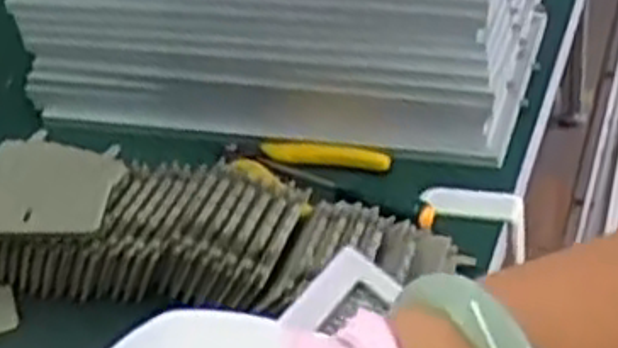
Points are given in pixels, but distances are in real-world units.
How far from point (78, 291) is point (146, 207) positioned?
2.49 inches

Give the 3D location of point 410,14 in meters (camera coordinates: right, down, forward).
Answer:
(0.062, -0.098, 0.671)

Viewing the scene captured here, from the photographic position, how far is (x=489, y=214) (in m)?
0.660

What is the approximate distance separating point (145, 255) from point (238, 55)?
18.0 centimetres

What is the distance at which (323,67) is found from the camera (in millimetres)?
709

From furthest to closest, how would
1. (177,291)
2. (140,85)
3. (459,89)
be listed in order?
1. (140,85)
2. (459,89)
3. (177,291)

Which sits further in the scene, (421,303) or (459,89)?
(459,89)

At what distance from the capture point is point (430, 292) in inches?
11.83

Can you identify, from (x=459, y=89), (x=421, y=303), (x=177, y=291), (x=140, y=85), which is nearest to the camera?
(x=421, y=303)

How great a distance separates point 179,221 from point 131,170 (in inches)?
2.14

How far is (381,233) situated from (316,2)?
0.570ft

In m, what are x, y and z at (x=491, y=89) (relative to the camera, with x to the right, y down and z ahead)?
(0.111, -0.052, 0.669)

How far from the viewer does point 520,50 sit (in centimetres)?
74.7

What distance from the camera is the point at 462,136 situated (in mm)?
705

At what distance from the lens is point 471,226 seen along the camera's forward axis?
65.7 cm

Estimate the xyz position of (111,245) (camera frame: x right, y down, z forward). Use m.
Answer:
(-0.109, 0.039, 0.610)

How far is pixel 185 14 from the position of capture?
0.734 metres

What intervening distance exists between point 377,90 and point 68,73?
0.226m

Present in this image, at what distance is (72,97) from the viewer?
783mm

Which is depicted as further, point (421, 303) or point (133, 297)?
point (133, 297)

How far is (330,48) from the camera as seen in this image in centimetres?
70.2

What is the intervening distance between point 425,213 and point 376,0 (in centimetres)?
13.7

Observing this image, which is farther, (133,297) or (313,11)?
(313,11)
